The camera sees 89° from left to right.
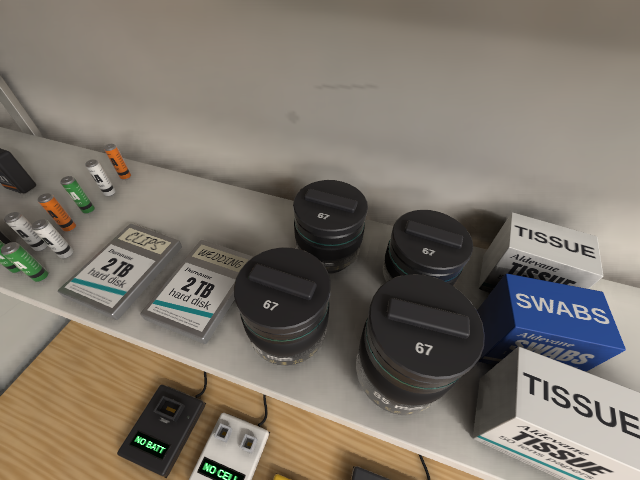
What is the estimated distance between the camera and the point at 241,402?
72.5 cm

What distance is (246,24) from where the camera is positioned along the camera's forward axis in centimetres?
30.1

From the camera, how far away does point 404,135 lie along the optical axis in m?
0.328

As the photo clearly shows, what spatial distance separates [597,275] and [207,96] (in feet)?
1.387

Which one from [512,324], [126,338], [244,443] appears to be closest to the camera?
[512,324]

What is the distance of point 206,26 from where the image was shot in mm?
314

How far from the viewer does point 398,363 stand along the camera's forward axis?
0.187 metres

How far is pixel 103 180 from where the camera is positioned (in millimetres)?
406

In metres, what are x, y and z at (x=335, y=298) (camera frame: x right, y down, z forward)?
(0.016, 0.060, 0.332)

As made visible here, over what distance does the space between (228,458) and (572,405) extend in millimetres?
630

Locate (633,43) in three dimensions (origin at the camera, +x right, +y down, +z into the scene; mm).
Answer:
(217, -136, 225)

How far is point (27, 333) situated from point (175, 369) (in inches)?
14.48

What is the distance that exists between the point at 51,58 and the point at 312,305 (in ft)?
1.532

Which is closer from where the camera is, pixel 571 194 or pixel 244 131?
pixel 571 194

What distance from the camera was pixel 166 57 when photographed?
0.353 m

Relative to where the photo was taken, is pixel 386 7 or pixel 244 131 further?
pixel 244 131

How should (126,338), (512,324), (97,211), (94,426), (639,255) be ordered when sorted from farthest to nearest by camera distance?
(94,426) > (97,211) > (639,255) > (126,338) > (512,324)

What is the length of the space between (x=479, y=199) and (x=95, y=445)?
2.782 ft

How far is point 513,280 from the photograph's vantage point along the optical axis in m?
0.266

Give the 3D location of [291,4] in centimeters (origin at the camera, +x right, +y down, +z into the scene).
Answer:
(-2.4, -20.1, 27.7)

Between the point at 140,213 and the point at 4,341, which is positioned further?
the point at 4,341

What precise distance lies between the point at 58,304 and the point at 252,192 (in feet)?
0.788

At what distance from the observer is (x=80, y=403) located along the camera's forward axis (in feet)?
2.353
